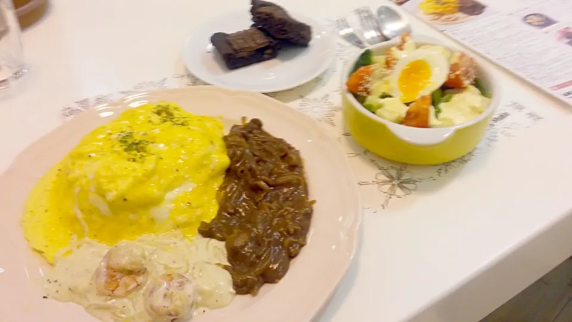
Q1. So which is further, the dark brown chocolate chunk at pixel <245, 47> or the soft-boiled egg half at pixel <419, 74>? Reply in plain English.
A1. The dark brown chocolate chunk is deeper.

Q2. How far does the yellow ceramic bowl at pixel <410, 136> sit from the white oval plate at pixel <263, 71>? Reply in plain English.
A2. 0.204 m

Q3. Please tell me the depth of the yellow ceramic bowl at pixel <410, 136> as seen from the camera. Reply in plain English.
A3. I'd estimate 0.465 m.

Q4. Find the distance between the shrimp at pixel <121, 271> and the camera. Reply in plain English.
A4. Estimated at 0.424 m.

